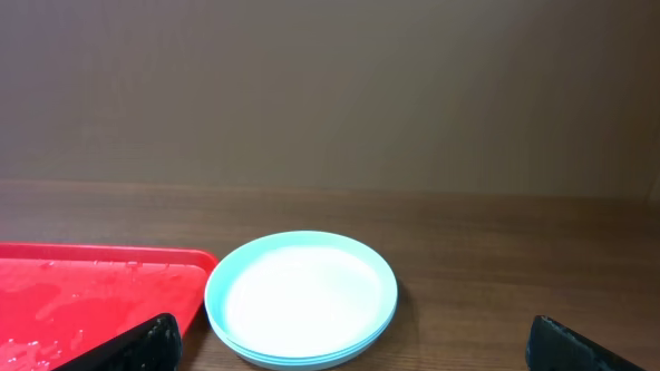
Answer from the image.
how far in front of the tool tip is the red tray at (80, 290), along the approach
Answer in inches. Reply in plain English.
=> 8.8in in the pointing direction.
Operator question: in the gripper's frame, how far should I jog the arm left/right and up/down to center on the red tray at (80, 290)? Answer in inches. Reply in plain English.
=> In the gripper's own frame, pointing the fingers straight at the red tray at (80, 290) calls for a shift of 11.2in to the left and 6.7in down.
